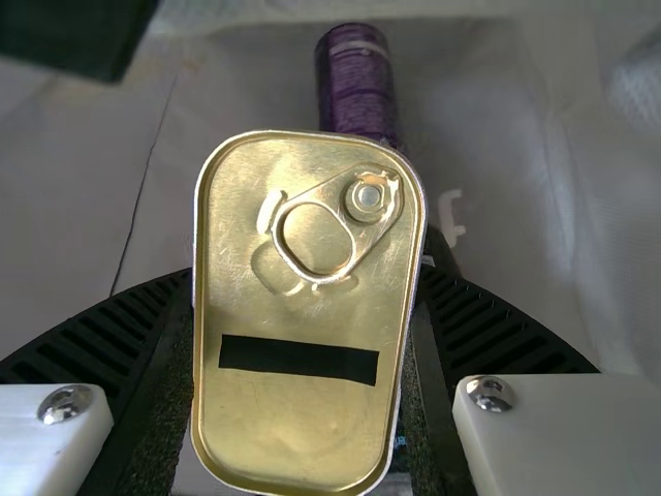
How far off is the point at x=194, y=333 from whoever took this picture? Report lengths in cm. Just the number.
10
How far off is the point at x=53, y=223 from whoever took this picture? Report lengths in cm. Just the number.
30
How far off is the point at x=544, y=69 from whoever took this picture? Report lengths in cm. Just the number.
30
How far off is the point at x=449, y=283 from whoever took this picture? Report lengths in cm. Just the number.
10
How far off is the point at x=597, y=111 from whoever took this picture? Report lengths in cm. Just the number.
28
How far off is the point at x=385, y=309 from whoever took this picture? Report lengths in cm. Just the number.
10
